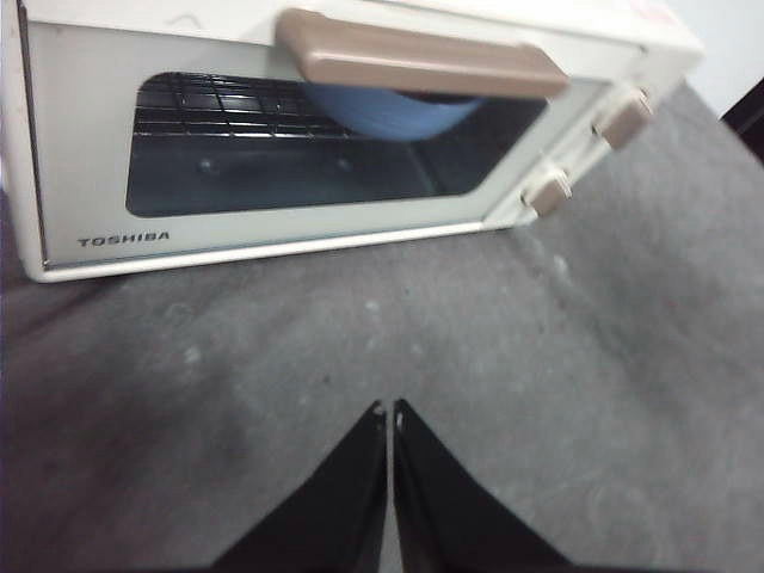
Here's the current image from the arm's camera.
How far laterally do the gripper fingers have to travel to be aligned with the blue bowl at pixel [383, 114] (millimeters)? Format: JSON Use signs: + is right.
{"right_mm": -5}
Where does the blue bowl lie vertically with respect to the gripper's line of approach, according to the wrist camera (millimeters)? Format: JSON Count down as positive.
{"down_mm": -57}
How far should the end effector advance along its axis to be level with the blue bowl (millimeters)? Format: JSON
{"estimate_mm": 193}
